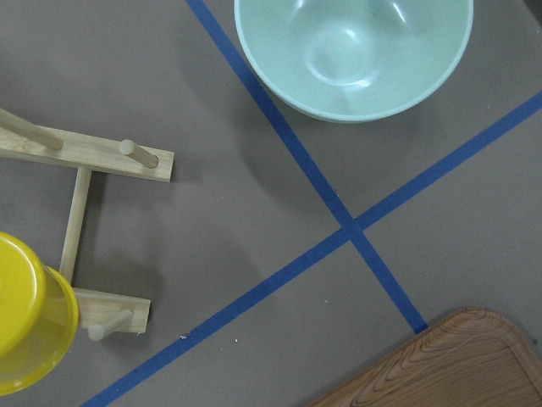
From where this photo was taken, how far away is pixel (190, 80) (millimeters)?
Its depth is about 278 millimeters.
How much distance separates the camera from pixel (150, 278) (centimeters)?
Roughly 27.1 centimeters.
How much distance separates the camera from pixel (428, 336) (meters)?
Close to 0.254 meters.
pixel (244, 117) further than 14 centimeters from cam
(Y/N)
Y.
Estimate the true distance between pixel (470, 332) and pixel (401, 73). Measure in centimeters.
That's roughly 17.1 centimeters.
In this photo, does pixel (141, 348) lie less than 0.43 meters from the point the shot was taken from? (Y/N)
Y.
